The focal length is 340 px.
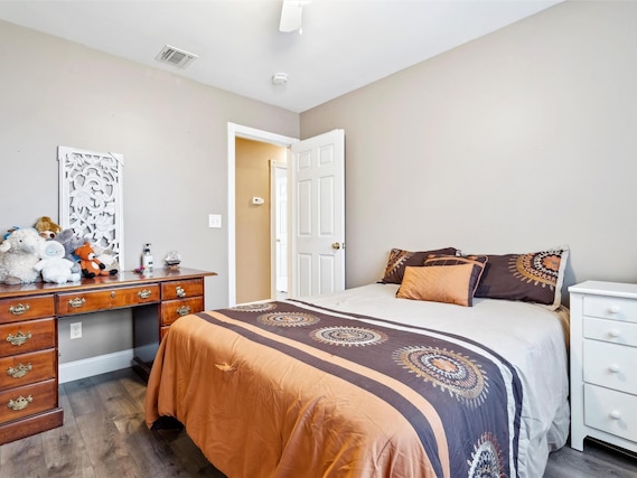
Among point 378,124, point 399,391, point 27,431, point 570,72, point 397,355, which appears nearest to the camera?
point 399,391

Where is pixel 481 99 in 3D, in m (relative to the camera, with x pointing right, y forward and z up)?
(1.20, 2.59, 1.03)

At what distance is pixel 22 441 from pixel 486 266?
2.86m

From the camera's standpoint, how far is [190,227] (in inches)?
121

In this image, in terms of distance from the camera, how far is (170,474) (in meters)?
1.50

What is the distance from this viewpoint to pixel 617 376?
1662 millimetres

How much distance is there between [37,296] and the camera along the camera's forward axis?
1817 mm

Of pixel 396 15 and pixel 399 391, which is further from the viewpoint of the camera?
pixel 396 15

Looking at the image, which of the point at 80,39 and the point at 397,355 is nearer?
the point at 397,355

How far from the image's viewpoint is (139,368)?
2626 millimetres

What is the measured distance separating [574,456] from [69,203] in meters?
3.37

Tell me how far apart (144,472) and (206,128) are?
2695 millimetres

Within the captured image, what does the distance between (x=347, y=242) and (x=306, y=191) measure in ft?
2.36

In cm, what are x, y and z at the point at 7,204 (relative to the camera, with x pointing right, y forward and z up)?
(-205, 217, 23)

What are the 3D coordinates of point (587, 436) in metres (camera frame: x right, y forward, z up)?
(1.32, 1.76, -0.97)

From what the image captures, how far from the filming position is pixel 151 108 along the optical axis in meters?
2.83

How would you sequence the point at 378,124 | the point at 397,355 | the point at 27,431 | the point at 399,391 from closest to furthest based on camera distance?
the point at 399,391, the point at 397,355, the point at 27,431, the point at 378,124

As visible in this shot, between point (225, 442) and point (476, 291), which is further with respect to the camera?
point (476, 291)

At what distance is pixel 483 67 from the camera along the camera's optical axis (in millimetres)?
2579

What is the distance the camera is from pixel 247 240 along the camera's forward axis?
4.54 m

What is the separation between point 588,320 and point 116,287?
2637mm

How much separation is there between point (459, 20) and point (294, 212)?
2.28m

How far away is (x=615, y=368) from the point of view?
5.46 ft
